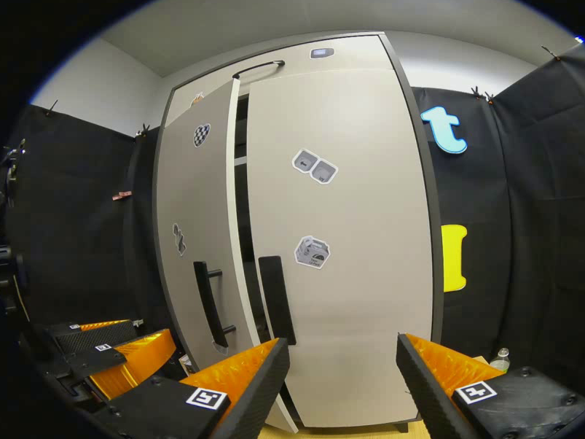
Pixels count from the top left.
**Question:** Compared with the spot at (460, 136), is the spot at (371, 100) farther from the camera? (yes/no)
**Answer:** no

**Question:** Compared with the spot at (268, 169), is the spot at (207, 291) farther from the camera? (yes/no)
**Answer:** no

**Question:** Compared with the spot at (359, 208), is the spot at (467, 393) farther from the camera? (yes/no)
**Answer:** no

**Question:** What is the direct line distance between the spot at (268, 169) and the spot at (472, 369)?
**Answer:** Roughly 14.5 inches.

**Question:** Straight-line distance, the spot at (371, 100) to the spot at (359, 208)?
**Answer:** Approximately 8.1 inches.

